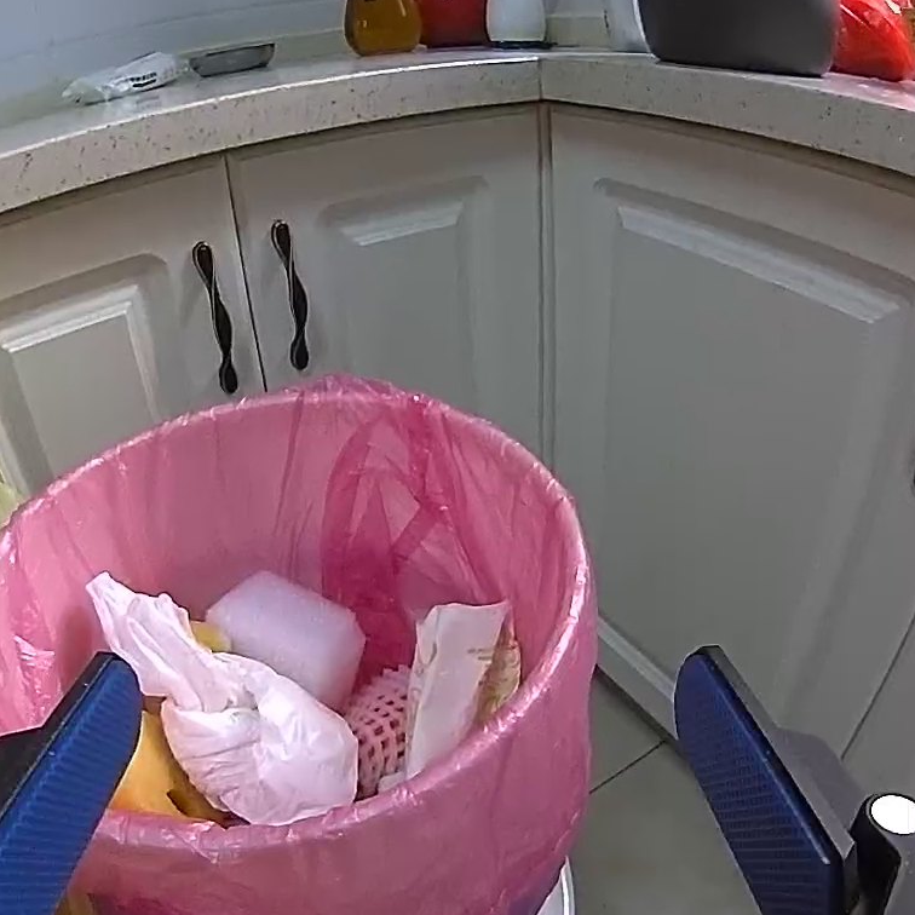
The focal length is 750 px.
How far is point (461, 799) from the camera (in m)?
0.18
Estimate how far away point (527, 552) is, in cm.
30.1
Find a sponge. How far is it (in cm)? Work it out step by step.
Pixel: (272, 619)
Opposite edges: (228, 593), (357, 670)
Apparent span = √((357 - 228)² + (670 - 593)²) = 150 px
Real span ≈ 7.7 cm
Distance from the camera = focal length × real span / apparent span = 750 × 7.7 / 150 = 38.5 cm
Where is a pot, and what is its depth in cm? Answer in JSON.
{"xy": [723, 1], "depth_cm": 43.2}
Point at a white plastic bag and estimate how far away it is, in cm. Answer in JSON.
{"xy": [253, 738], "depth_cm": 28.6}
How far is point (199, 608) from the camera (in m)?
0.39
